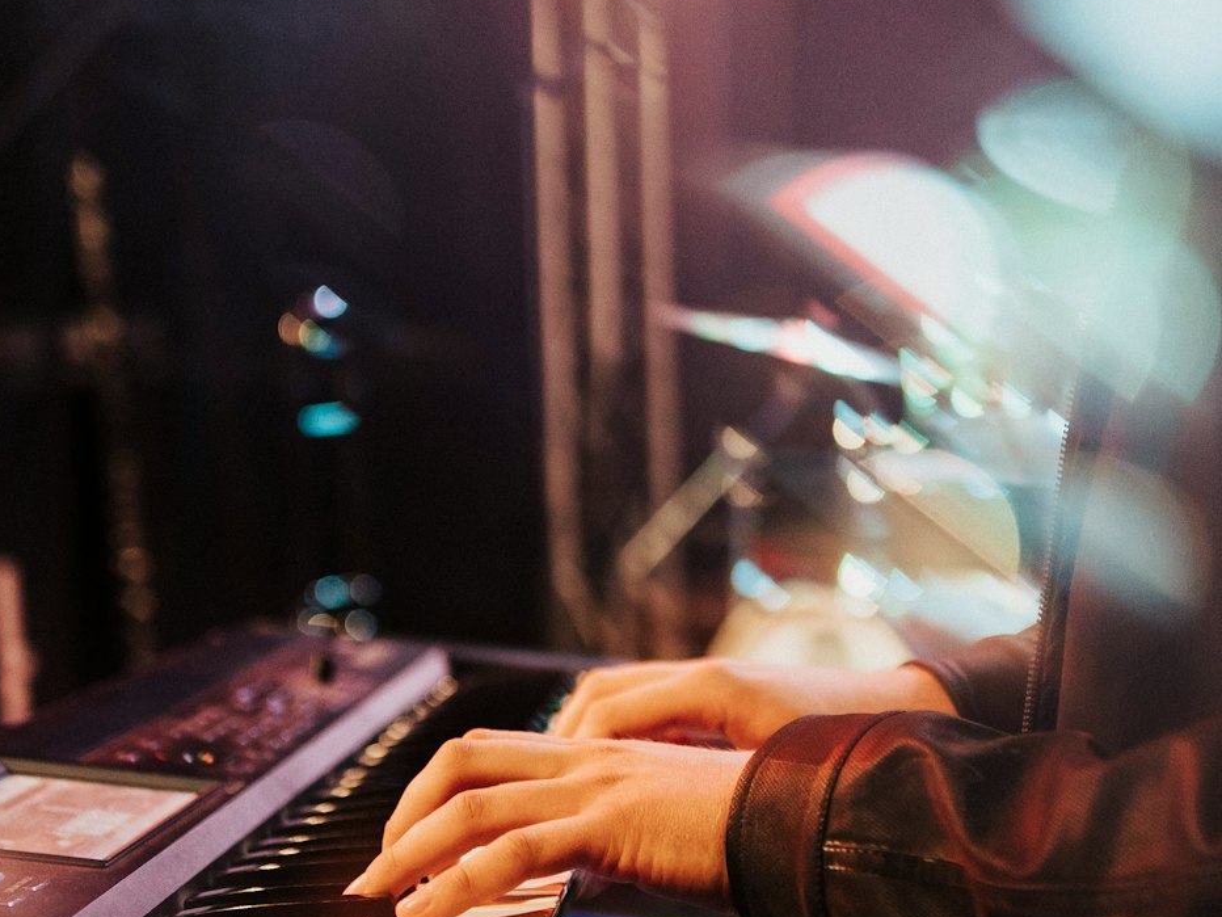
From where this photo was taken, how far away is the cymbal near (787, 344)?
A) 21858 mm
B) 10998 mm
C) 5534 mm
D) 2784 mm
Answer:
D
From where this photo was taken, how far away is the spot at pixel (883, 865)?
A) 1910 mm
B) 1092 mm
C) 624 mm
Answer:
B
From where this photo was taken, how far away is the spot at pixel (1154, 629)?
A) 2536 mm
B) 1177 mm
Answer:
B
